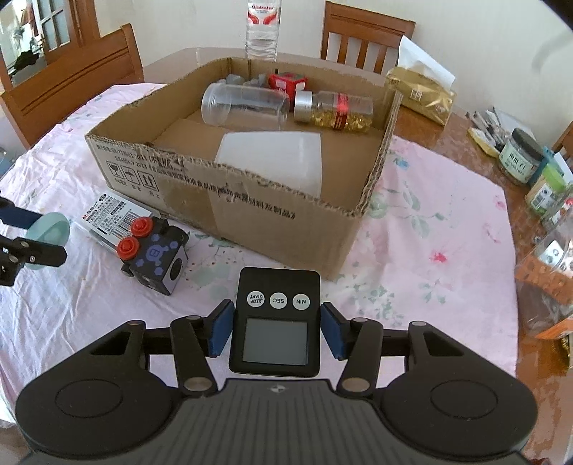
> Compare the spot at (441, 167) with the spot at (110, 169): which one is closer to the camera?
the spot at (110, 169)
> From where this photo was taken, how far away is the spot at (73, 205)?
roughly 9 in
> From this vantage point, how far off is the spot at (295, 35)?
roughly 37 in
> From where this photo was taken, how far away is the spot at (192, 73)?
roughly 11 in
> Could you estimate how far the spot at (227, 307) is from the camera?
roughly 5 in
